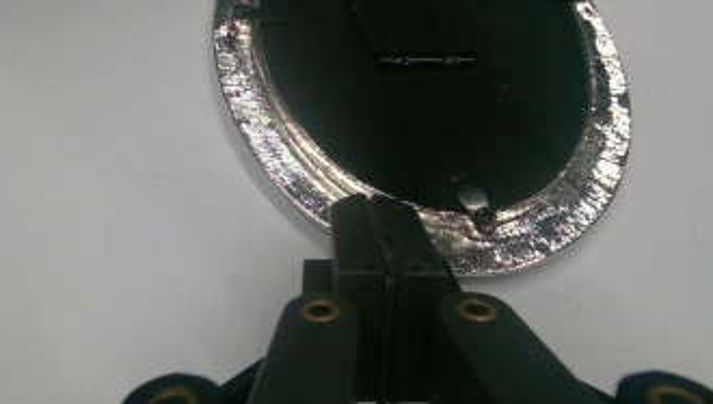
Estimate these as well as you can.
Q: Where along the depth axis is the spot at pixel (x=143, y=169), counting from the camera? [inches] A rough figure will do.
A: ~5 in
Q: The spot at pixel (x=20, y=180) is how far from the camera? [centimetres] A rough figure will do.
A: ~11 cm
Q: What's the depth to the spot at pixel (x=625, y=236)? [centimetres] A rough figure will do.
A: ~13 cm
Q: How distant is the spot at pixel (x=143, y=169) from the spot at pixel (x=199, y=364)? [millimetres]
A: ~53 mm
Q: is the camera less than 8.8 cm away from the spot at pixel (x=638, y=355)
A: No
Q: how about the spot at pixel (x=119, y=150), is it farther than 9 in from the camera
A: No
